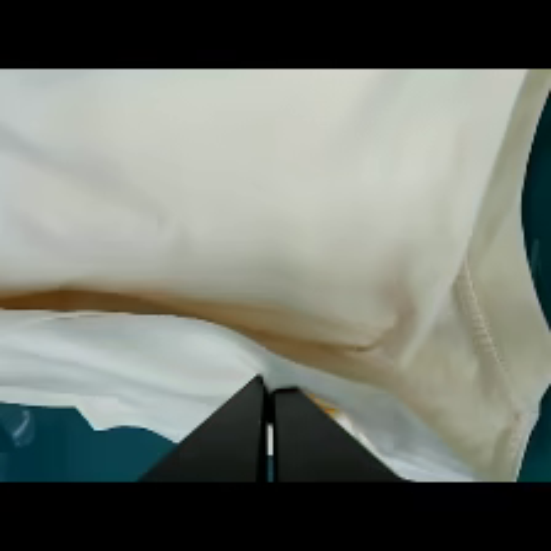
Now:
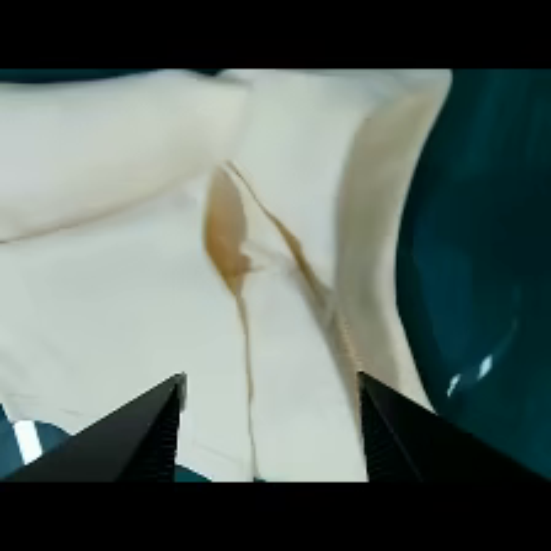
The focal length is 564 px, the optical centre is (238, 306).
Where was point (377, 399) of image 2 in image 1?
on the gripper
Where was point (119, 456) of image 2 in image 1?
on the gripper
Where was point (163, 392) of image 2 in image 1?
on the gripper
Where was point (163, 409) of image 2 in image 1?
on the gripper
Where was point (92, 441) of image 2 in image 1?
on the gripper
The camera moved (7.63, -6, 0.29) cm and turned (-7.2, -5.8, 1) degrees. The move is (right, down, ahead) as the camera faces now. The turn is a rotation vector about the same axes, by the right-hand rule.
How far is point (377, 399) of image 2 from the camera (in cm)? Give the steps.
Same point in image 1: it moves with the camera, so can't triangulate
Depth ≈ 14.3 cm
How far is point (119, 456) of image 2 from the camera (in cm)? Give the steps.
Same point in image 1: it moves with the camera, so can't triangulate
Depth ≈ 11.7 cm
